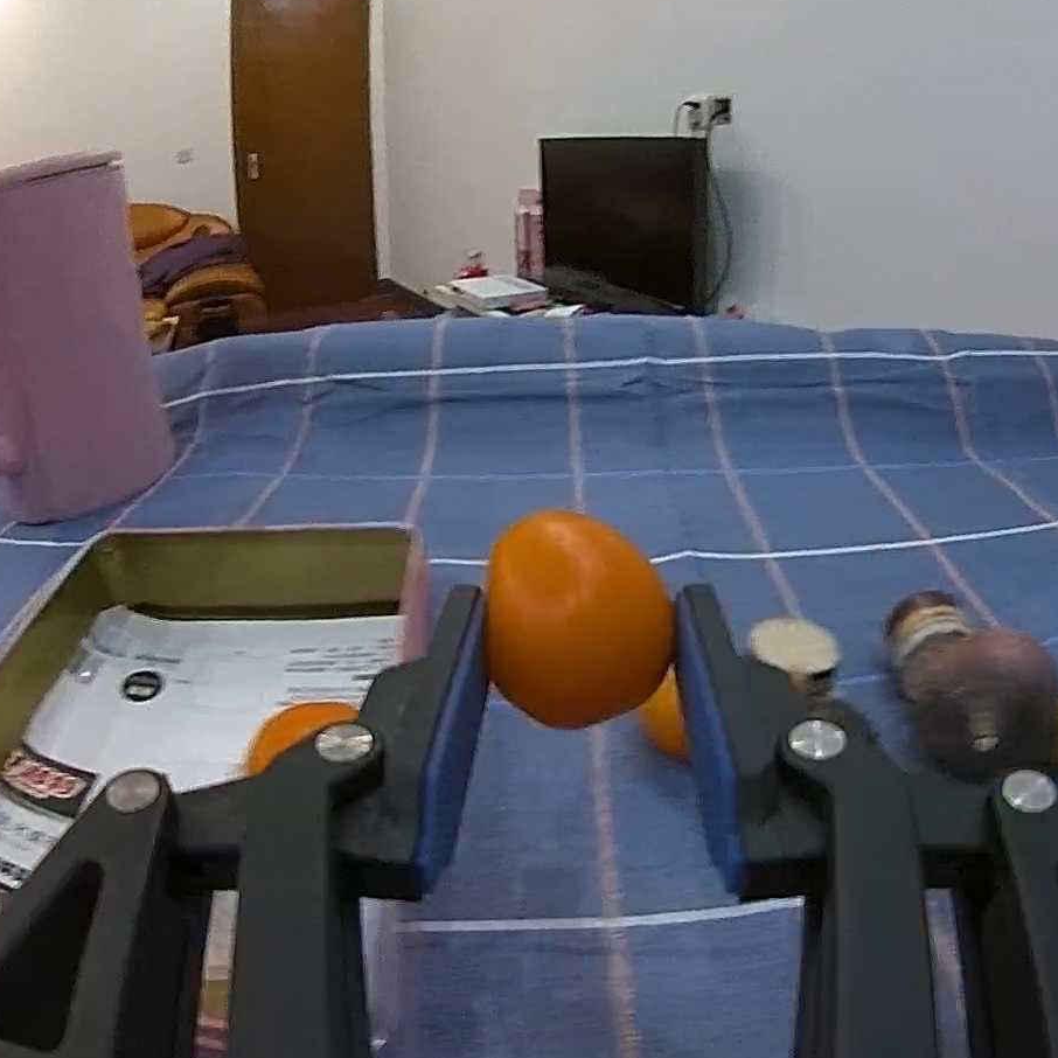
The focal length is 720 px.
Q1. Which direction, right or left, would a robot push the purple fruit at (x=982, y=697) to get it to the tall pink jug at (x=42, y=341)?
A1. Left

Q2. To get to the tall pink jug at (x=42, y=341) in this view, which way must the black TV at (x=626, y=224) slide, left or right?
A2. Left

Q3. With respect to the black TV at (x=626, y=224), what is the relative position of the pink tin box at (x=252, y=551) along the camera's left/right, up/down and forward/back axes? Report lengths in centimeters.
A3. Left 25.5 centimeters, down 59.2 centimeters, back 160.3 centimeters

